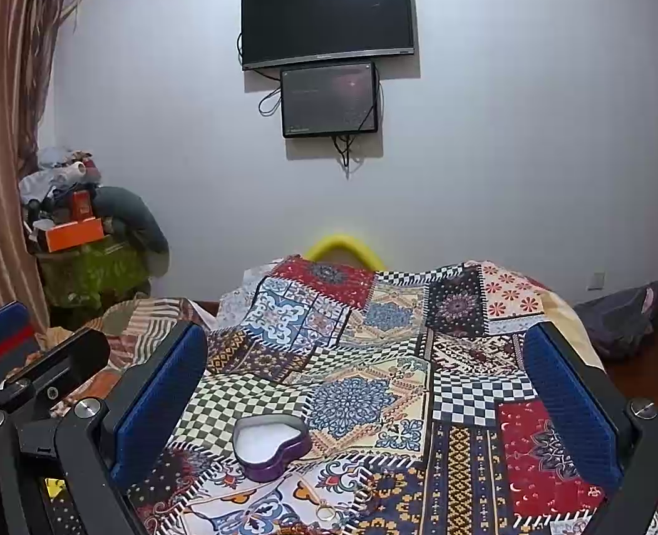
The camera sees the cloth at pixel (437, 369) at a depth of two feet.
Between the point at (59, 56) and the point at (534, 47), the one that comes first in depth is the point at (534, 47).
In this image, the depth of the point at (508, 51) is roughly four feet.
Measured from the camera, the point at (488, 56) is four feet away.
